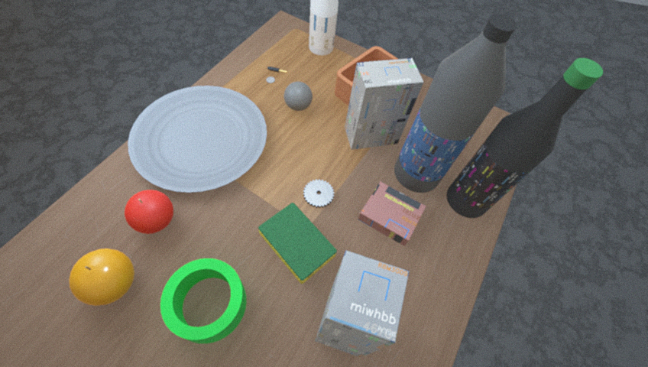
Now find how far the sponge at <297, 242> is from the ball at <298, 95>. roughly 28.6 centimeters
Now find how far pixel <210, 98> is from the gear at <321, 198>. roughly 30.9 centimeters
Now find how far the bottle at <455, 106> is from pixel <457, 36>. roughly 196.3 centimeters
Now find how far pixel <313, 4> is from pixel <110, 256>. roughly 58.5 centimeters
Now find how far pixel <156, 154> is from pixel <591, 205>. roughly 178.3 centimeters
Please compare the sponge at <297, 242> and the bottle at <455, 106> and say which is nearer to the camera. That's the bottle.
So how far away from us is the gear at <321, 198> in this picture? 59.6 centimeters from the camera.
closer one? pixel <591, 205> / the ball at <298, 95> The ball at <298, 95>, I think.
